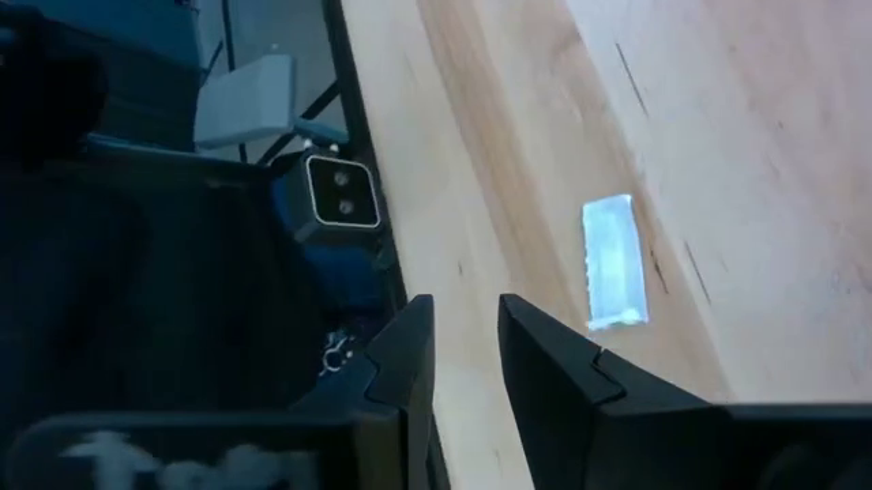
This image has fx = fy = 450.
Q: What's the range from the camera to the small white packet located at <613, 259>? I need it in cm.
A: Its depth is about 18.1 cm.
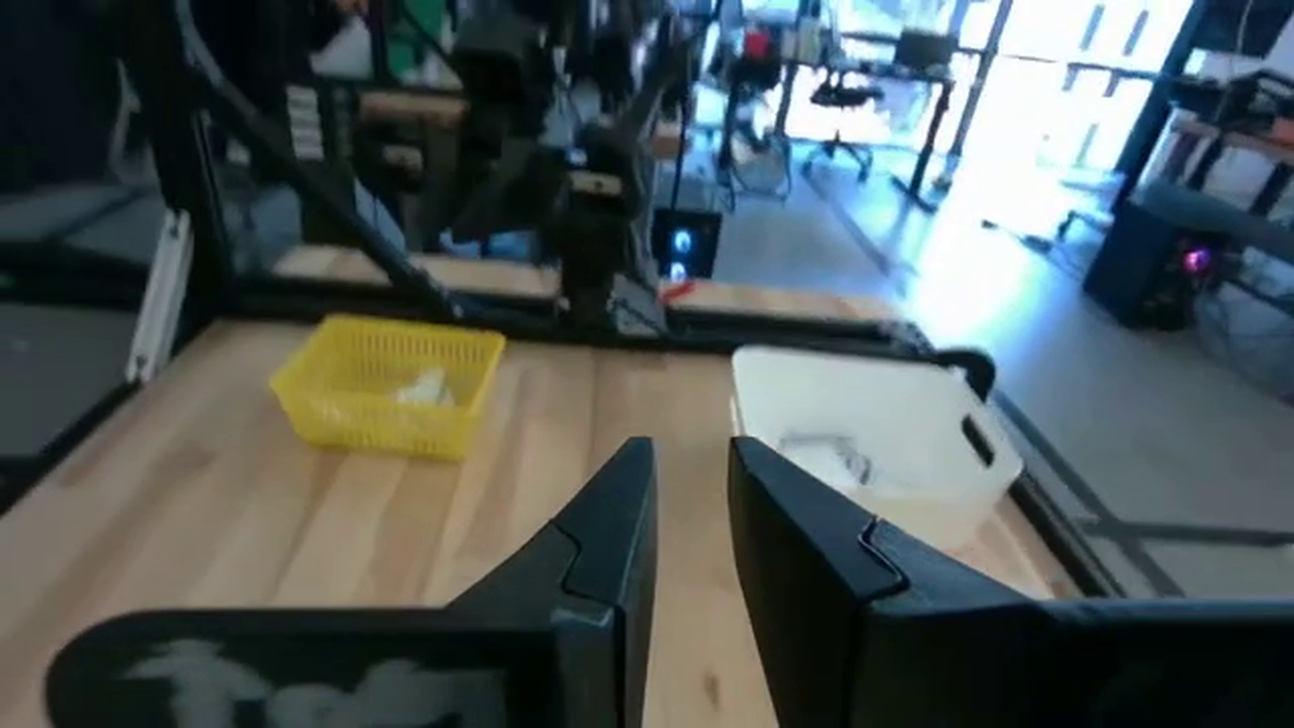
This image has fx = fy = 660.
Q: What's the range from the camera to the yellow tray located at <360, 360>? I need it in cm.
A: Its depth is about 57.1 cm.
